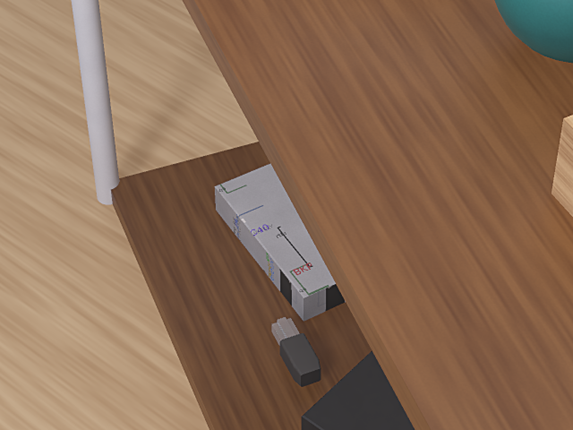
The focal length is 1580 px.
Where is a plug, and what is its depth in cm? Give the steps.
Pixel: (296, 353)
Edges: (282, 359), (310, 344)
Span in pixels = sqrt((310 - 282)^2 + (359 - 344)^2) = 32 px
Actual span: about 1.7 cm
Depth = focal length * actual span / span in pixels = 1580 * 1.7 / 32 = 83.9 cm
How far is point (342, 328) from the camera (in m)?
0.889
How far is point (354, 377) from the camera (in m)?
0.824
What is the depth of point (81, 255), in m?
0.947
